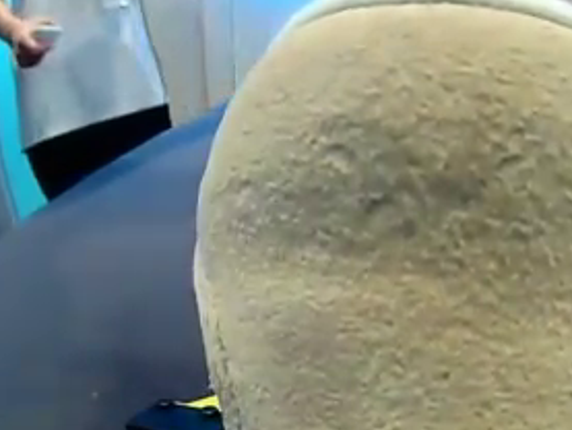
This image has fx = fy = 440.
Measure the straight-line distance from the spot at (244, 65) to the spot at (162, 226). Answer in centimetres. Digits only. 182
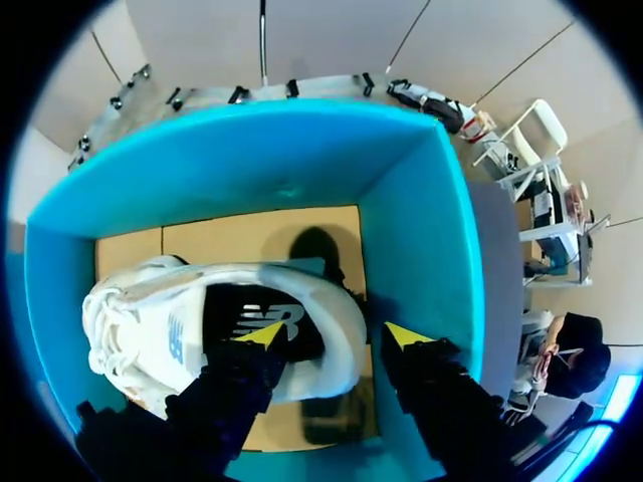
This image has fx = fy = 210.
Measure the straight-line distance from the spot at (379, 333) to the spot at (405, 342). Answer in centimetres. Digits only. 11
